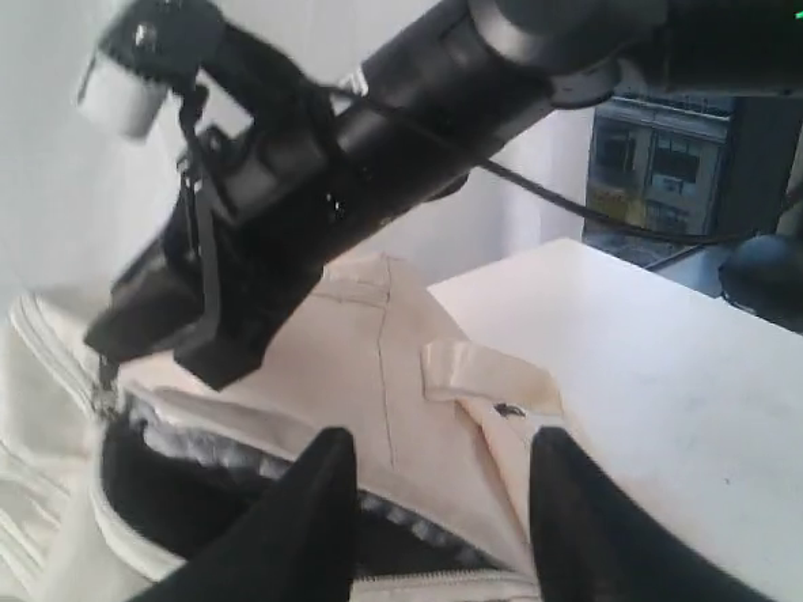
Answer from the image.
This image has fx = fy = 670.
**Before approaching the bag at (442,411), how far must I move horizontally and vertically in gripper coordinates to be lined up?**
right 4 millimeters / down 145 millimeters

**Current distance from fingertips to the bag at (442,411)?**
306 millimeters

